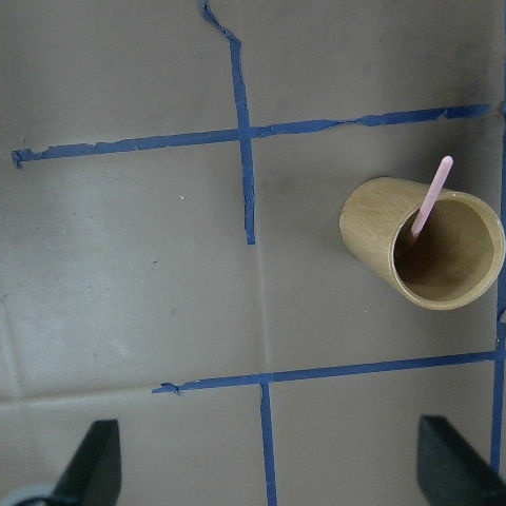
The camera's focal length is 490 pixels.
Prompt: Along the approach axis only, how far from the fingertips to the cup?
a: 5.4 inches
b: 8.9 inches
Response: b: 8.9 inches

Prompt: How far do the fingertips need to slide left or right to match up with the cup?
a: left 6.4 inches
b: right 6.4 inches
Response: b: right 6.4 inches

